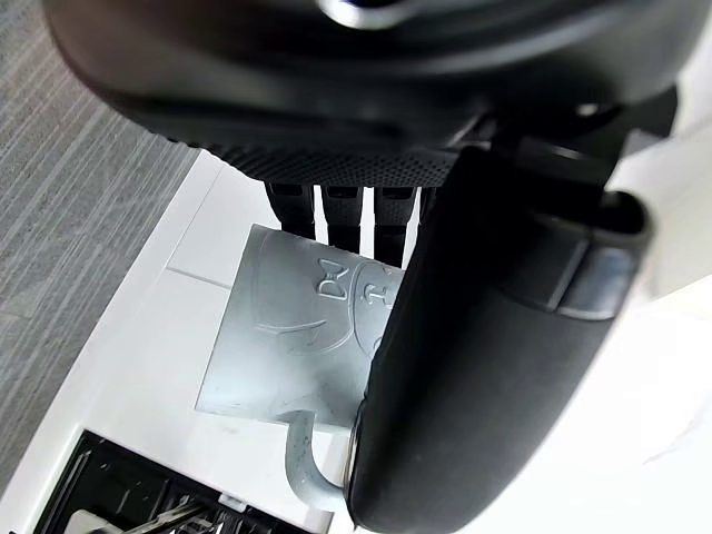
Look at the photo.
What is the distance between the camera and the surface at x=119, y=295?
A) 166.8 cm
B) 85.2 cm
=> B) 85.2 cm
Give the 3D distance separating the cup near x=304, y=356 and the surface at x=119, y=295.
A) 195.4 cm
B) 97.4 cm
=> B) 97.4 cm
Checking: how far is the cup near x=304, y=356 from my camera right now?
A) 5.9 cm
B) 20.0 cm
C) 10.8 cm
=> C) 10.8 cm
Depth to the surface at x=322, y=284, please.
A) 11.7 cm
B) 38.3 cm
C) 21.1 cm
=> A) 11.7 cm
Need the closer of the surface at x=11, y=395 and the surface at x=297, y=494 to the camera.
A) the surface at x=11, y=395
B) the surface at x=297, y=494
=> B) the surface at x=297, y=494
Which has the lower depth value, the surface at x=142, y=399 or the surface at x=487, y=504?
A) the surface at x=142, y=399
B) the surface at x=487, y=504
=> B) the surface at x=487, y=504
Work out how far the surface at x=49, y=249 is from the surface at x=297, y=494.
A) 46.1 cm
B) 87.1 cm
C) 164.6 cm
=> B) 87.1 cm
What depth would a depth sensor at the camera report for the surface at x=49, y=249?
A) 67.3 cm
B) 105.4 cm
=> A) 67.3 cm
